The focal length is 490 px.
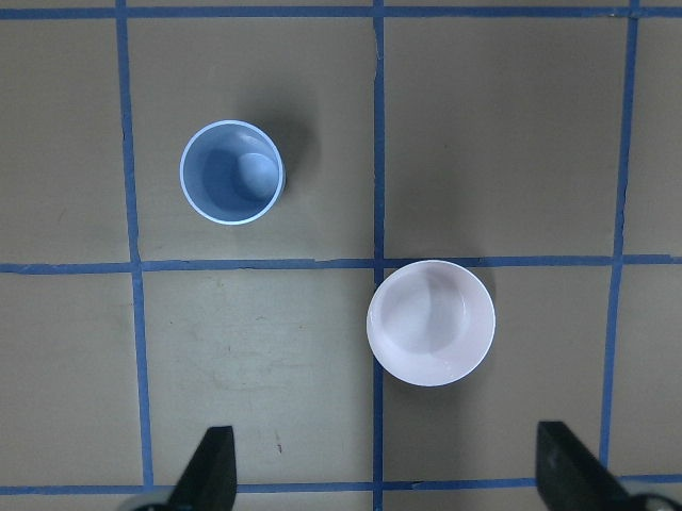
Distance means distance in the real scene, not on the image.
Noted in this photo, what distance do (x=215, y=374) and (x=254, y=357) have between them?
43mm

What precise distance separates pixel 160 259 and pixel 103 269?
0.187 ft

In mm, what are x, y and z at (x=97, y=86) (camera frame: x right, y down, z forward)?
(-233, -162, 466)

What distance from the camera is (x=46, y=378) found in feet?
1.645

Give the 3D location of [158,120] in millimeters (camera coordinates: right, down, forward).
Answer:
(-177, -131, 472)

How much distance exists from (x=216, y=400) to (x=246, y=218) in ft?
0.715

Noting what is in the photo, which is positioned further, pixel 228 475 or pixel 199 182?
pixel 199 182

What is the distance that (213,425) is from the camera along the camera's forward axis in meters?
0.511

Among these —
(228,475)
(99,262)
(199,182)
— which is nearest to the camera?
(228,475)

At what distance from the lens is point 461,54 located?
0.468 meters

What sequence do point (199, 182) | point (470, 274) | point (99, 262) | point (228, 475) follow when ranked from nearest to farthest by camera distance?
point (228, 475), point (199, 182), point (470, 274), point (99, 262)

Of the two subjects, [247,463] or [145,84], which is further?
[247,463]

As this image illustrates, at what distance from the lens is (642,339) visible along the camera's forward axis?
1.666ft

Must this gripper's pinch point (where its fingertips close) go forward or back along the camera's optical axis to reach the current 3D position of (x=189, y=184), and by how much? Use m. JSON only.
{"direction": "forward", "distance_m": 0.227}

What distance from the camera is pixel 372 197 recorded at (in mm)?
484

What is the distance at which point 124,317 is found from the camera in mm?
495

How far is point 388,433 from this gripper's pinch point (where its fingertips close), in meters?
0.379

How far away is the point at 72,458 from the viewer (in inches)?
20.18

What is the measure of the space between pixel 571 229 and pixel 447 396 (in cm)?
21.1

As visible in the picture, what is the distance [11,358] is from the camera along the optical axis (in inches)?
19.60

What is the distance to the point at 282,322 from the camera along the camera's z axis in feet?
1.636

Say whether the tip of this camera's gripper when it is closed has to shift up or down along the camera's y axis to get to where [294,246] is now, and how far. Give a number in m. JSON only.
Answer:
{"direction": "up", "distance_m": 0.068}

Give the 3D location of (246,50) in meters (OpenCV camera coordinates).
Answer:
(-0.091, -0.195, 0.465)

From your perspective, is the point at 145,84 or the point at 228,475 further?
the point at 145,84

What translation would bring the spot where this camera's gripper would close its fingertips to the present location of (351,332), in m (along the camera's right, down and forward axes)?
(-0.005, 0.019, 0.341)

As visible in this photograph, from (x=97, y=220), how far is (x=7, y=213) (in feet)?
0.284

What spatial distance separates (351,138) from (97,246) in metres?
0.270
